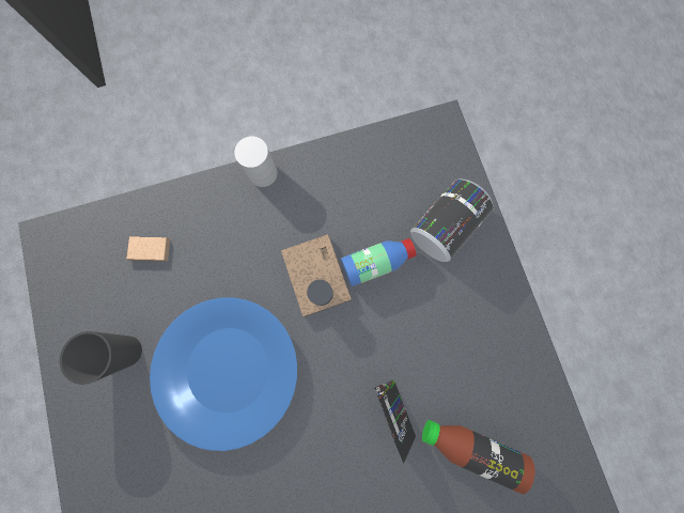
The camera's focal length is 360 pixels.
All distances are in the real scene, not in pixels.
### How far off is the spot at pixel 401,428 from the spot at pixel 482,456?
Approximately 11.1 cm.

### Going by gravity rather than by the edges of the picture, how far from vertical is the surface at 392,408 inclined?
Approximately 25°.

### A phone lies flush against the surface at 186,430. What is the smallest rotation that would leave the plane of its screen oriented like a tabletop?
Approximately 25°.

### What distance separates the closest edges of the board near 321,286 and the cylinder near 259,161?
Approximately 11.6 cm.

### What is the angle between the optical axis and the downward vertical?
Approximately 10°.

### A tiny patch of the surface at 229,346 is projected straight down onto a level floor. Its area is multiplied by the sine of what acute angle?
Approximately 90°.

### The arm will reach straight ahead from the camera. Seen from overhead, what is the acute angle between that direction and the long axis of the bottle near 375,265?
Approximately 70°.

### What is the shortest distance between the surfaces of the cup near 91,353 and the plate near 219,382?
Approximately 2.7 cm.

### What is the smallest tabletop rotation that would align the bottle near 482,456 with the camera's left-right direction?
Approximately 23°.

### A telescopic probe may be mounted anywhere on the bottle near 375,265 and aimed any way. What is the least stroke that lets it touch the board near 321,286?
Approximately 0.6 cm.

